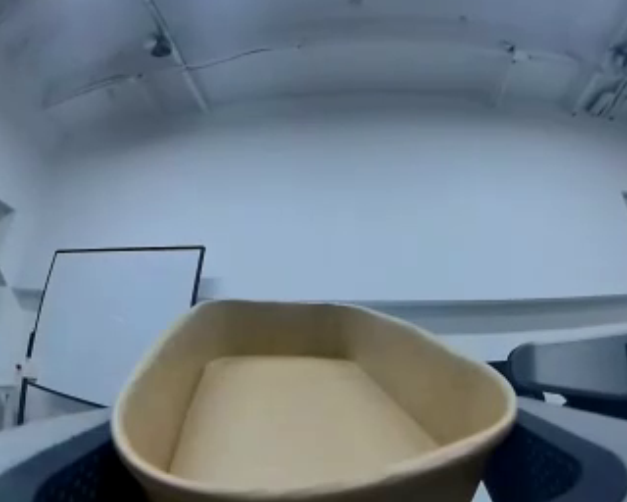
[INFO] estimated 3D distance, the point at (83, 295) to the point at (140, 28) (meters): 1.9
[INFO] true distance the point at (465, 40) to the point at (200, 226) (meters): 2.3
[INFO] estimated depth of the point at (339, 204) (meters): 1.8
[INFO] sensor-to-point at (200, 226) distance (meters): 1.8
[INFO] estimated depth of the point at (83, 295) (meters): 1.5
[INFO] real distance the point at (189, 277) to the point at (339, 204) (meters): 1.0
